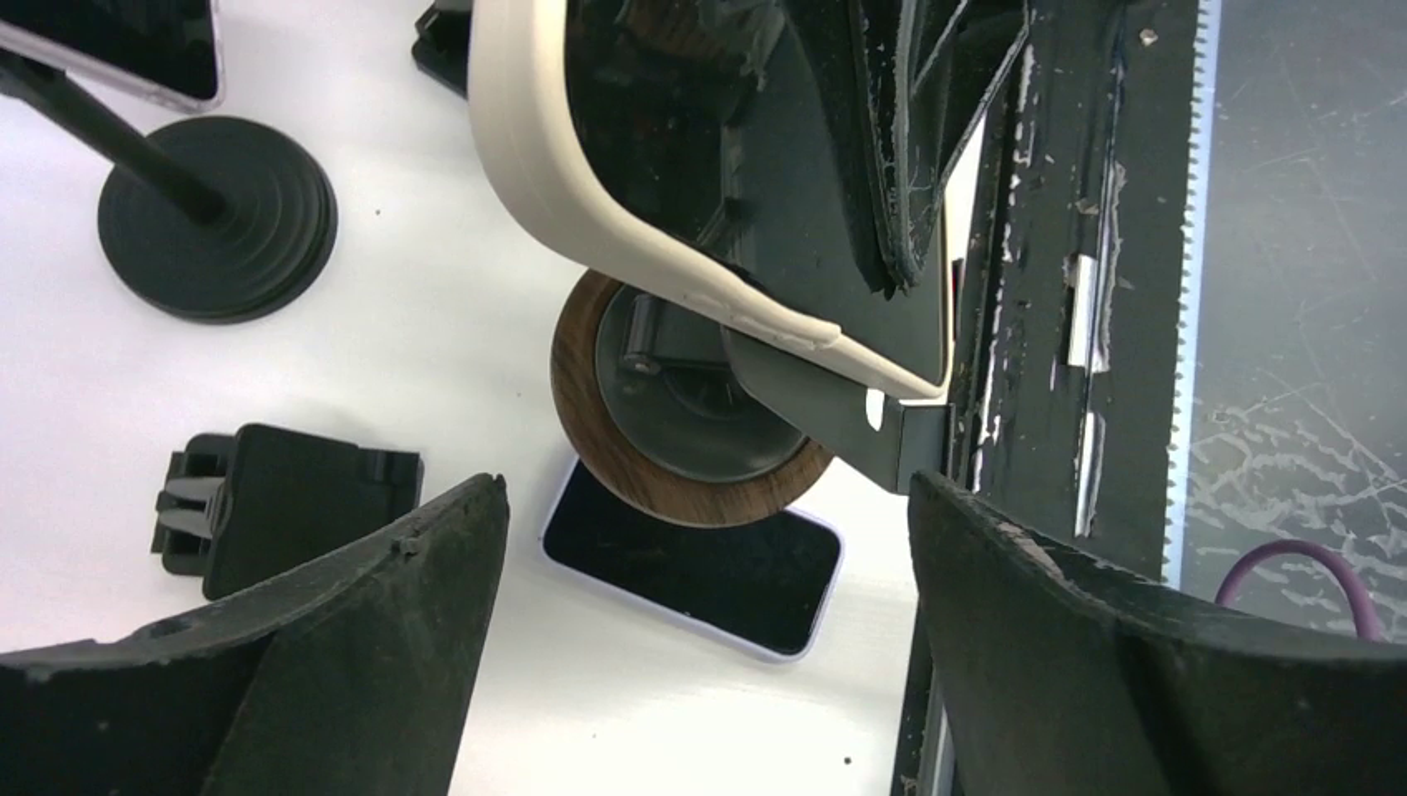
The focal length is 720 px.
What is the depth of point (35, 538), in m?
0.346
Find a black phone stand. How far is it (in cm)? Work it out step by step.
Pixel: (218, 206)
Edges: (127, 285), (173, 125)
Size in pixels = √((173 - 127)² + (285 - 125)²) = 166 px
Actual size ≈ 8.8 cm
Distance from the camera = focal length × actual size / size in pixels = 720 × 8.8 / 166 = 38.2 cm
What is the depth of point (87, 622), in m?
0.342
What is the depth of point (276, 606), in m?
0.082
